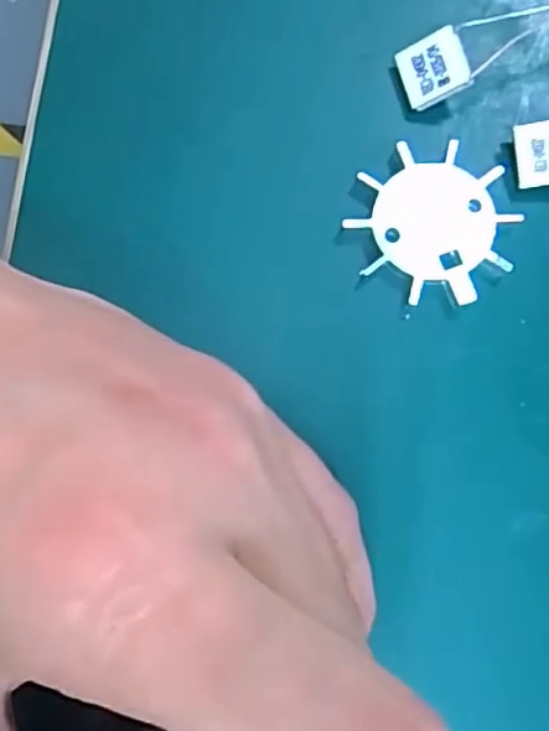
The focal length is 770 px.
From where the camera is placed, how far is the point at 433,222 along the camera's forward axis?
0.187m

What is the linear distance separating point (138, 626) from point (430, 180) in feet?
0.424

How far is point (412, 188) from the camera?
188 millimetres

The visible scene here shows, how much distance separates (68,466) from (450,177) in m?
0.122

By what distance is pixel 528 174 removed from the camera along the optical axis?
0.190 metres

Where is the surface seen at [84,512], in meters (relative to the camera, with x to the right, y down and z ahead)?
(-0.026, 0.020, 0.107)

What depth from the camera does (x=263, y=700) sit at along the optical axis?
101 millimetres

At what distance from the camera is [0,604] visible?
10.6 centimetres

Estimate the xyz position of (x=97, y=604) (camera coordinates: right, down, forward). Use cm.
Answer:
(-2.3, 3.1, 10.2)

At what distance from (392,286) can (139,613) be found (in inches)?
4.37

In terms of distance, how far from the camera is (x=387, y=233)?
0.187 meters

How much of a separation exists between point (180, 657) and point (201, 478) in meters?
0.026

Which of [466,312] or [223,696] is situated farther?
[466,312]

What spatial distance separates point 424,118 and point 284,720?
0.149 meters

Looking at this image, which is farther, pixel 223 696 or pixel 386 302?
pixel 386 302

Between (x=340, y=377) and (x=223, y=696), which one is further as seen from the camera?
(x=340, y=377)

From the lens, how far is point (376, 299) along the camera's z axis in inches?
7.49

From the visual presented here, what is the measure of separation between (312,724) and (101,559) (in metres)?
0.034

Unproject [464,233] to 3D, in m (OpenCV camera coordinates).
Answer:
(0.045, -0.032, 0.188)

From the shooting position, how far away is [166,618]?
103 millimetres

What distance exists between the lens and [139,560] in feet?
0.341
